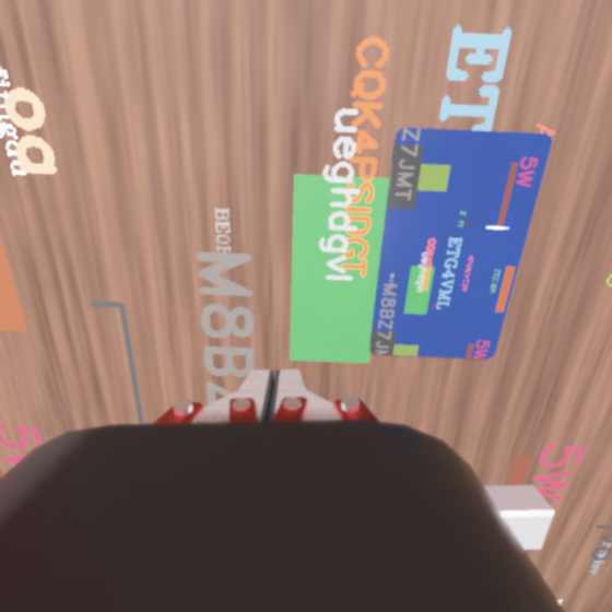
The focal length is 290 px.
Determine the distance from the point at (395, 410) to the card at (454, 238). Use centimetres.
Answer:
roughly 8.0 centimeters
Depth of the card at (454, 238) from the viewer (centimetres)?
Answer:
roughly 11.1 centimeters
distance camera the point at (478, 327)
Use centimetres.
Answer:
roughly 12.2 centimeters
